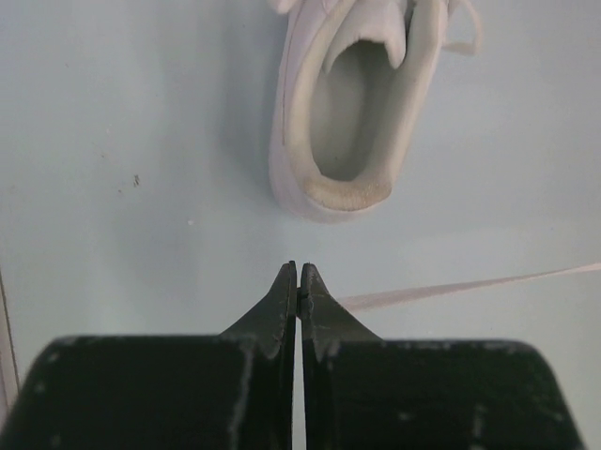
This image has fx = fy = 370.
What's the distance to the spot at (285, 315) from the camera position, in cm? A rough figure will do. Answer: 9
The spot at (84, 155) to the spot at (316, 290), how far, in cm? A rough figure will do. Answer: 23
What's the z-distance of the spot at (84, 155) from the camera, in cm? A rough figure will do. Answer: 26
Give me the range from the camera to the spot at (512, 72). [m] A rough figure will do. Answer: 0.28
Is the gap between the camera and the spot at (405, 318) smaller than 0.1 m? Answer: nope
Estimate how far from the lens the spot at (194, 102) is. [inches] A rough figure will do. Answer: 10
